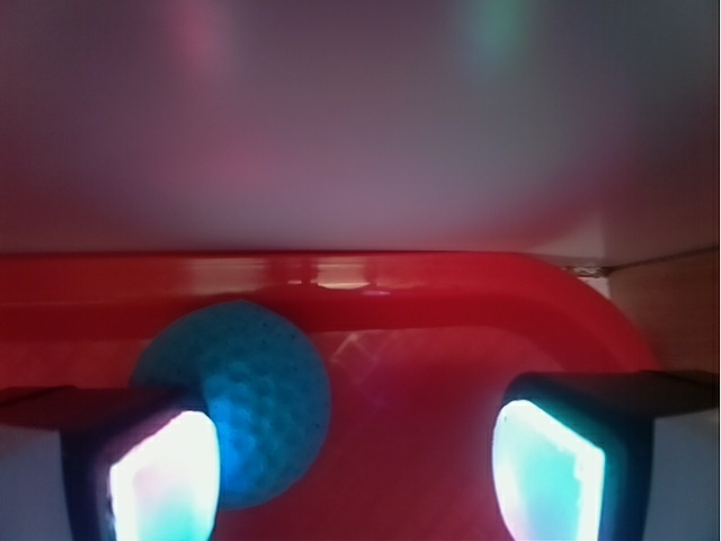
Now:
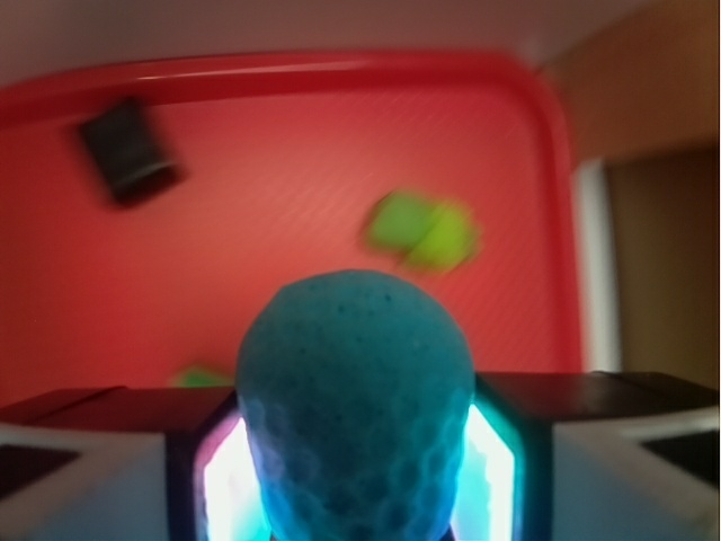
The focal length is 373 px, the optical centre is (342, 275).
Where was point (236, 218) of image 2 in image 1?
out of view
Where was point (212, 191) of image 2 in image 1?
out of view
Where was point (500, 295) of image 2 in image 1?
out of view
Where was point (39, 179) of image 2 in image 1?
out of view
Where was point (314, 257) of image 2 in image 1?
out of view
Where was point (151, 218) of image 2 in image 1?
out of view
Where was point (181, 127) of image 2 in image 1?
out of view
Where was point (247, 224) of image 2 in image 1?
out of view
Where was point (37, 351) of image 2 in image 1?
out of view
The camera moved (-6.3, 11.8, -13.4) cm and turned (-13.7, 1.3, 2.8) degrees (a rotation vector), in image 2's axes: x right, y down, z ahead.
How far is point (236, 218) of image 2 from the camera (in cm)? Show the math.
Same point in image 1: out of view, so can't triangulate
Depth by eye ≈ 23.6 cm
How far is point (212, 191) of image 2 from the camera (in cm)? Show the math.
Same point in image 1: out of view, so can't triangulate
Depth by eye ≈ 23.2 cm
